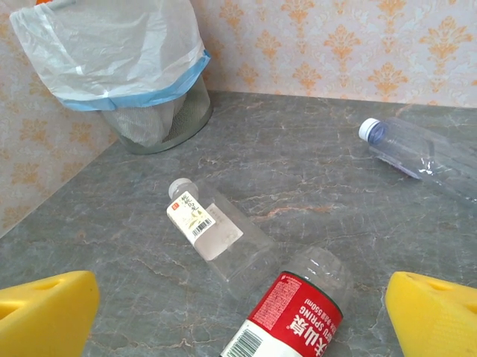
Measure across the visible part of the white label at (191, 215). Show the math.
Actual size ~ 3.8 cm
Endpoints: (179, 227), (201, 206)
Size in the image = sqrt((201 - 179)**2 + (227 - 206)**2) = 30 px
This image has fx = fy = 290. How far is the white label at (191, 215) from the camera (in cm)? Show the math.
Depth = focal length * actual size / size in the image = 290 * 3.8 / 30 = 36.7 cm
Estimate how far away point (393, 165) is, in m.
0.366
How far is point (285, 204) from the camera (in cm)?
39.1
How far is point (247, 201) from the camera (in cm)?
41.7
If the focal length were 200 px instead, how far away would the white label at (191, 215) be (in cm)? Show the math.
Depth = focal length * actual size / size in the image = 200 * 3.8 / 30 = 25.3 cm
